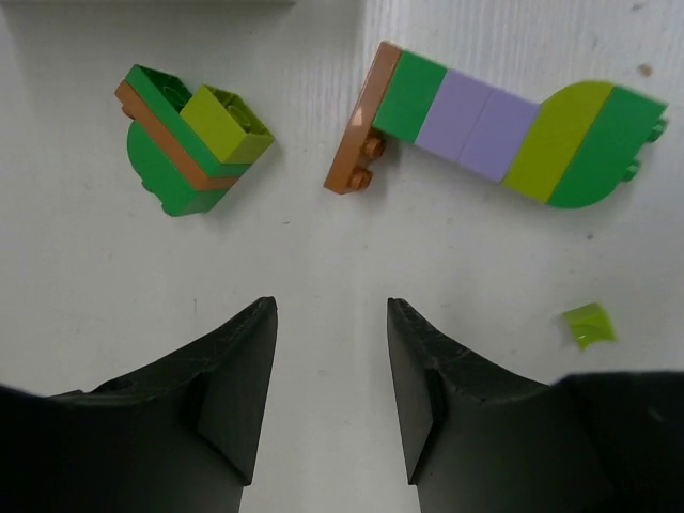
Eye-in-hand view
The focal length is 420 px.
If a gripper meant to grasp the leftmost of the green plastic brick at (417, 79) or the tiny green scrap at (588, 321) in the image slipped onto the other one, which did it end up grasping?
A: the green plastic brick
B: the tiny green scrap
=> B
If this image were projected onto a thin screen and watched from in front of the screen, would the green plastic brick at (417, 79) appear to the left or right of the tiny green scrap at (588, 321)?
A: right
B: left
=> B
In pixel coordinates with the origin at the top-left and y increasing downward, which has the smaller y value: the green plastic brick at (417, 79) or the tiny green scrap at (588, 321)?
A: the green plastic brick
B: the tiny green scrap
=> A
